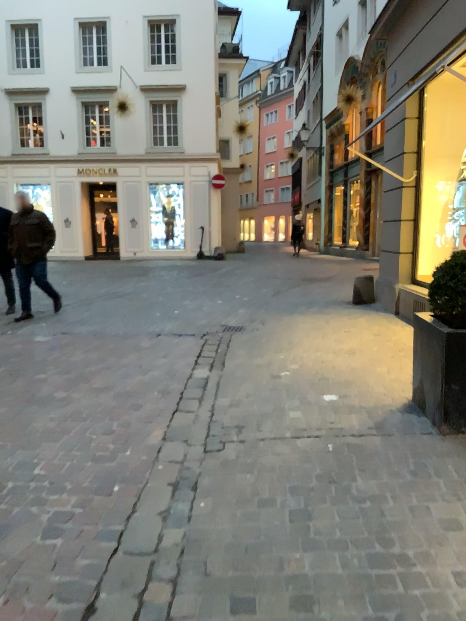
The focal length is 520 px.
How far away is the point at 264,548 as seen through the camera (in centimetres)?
200

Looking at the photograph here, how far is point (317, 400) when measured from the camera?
355 centimetres

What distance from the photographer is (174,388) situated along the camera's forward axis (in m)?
3.89

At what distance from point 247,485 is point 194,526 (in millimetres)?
394

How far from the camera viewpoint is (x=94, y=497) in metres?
2.37

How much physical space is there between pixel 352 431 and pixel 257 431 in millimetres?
548

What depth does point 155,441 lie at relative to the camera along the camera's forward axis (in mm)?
2979

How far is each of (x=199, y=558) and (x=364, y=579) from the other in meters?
0.60

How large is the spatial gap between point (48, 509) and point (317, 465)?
1284mm

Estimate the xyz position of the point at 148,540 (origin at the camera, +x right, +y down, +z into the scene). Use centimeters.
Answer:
(-33, 95, 207)

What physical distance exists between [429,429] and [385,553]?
1.18 metres

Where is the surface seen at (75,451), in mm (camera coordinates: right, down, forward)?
(-854, 805, 2830)

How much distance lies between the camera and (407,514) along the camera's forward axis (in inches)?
85.6

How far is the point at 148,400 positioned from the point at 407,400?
5.78 ft

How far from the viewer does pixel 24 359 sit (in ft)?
15.3

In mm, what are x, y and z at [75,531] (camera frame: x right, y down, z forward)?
(-637, 925, 2109)

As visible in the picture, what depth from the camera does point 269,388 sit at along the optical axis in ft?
12.6

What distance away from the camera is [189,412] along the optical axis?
3.42 m
